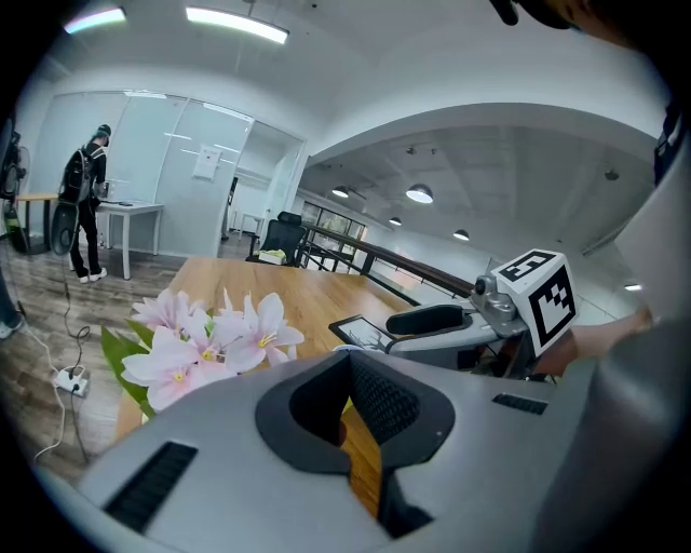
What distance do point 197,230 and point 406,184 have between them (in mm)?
5209

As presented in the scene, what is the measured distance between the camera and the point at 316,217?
5.70 metres

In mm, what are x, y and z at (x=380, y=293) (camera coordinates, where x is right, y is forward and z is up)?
(201, 913, -116)

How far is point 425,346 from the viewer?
0.12 m

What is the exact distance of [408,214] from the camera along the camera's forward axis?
544.5cm

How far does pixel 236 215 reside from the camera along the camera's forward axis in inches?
162.59

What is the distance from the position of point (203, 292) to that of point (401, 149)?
4.19 metres

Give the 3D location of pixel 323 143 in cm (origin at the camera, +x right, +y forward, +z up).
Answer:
(-36.4, 227.5, 215.5)

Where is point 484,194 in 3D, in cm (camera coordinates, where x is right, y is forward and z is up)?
(343.9, 308.6, 193.3)

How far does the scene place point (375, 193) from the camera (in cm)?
563.3

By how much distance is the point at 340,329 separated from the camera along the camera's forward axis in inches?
16.89

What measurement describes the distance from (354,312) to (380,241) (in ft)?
18.88

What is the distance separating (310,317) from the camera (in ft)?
1.51

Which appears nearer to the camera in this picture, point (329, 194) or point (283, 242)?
point (283, 242)

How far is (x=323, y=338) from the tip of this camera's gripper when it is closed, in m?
0.30

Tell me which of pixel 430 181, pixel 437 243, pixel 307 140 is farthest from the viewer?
pixel 437 243

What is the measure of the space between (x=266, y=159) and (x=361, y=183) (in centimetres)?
321.4

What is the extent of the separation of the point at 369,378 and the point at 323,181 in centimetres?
607.9

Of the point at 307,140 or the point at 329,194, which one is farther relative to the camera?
the point at 329,194

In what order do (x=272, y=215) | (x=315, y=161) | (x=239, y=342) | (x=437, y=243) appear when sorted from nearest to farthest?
(x=239, y=342) → (x=315, y=161) → (x=272, y=215) → (x=437, y=243)

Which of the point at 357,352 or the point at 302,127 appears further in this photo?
the point at 302,127

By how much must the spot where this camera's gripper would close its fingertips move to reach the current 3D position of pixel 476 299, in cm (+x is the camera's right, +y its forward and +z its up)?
(14.2, 4.6, 2.3)

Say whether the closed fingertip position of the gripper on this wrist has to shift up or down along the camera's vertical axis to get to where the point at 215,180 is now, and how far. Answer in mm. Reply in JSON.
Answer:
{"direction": "up", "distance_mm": 1429}

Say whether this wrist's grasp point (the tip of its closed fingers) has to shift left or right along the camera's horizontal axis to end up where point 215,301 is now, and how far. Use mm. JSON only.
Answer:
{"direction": "left", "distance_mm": 341}

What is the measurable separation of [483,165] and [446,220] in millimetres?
2704

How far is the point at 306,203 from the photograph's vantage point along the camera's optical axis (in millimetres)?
5462

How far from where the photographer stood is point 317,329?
41.4 centimetres
